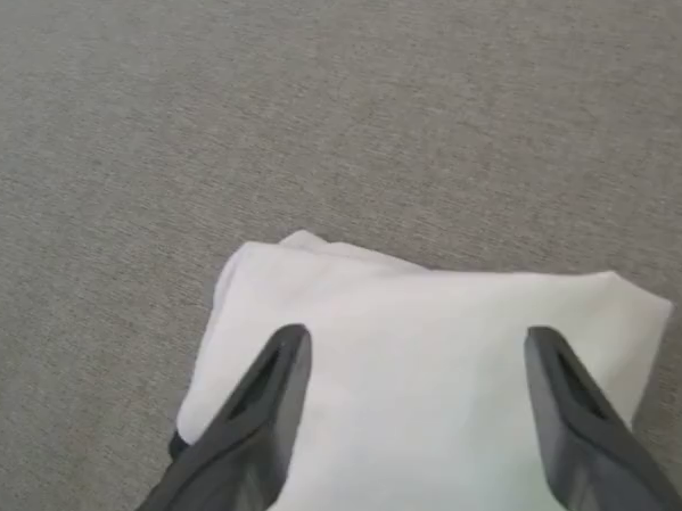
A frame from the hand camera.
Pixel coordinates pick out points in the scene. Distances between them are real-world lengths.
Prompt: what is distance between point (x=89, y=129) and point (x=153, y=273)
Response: 111 millimetres

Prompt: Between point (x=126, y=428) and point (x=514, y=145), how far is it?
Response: 206 millimetres

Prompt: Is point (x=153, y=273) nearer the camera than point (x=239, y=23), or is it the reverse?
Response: point (x=153, y=273)

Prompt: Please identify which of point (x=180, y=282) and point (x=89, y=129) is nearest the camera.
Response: point (x=180, y=282)

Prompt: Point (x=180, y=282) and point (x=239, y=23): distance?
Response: 162 millimetres

